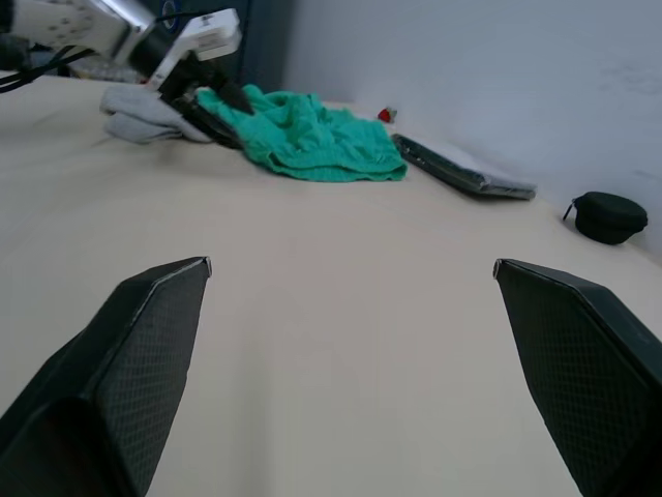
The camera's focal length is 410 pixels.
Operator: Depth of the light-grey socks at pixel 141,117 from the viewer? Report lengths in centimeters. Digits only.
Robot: 54.1
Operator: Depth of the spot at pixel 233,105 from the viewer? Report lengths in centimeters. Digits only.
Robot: 46.1
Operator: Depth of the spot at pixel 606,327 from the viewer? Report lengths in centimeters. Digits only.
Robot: 6.3
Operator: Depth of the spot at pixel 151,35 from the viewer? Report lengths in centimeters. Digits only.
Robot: 38.5
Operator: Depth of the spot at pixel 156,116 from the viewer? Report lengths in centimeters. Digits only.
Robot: 54.2
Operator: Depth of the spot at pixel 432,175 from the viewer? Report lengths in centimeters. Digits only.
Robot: 66.7
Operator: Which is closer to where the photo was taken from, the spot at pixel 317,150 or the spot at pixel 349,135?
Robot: spot at pixel 317,150
